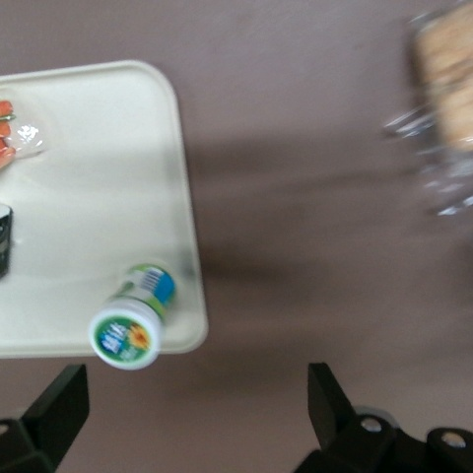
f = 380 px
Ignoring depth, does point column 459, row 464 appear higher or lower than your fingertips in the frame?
lower

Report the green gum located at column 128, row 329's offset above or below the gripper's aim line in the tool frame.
down 29 millimetres

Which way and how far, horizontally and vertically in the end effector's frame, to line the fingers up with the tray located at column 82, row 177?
left 115 millimetres and up 82 millimetres

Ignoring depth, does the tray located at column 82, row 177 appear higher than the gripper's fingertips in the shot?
yes

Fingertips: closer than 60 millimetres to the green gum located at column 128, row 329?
no

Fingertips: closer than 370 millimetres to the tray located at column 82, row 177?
yes

